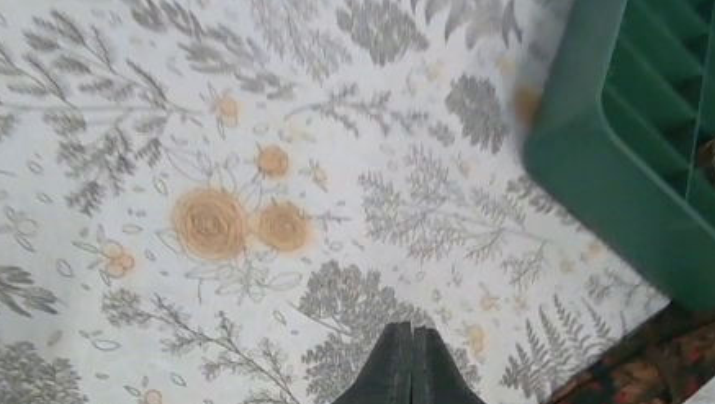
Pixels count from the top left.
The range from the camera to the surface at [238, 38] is 16.6 in.
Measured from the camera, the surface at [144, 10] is 15.7 in away.
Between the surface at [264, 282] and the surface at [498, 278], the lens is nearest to the surface at [264, 282].
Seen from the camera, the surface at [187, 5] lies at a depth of 16.3 in.
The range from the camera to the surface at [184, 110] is 15.3 in.
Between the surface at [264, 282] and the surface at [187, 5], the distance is 6.4 in.
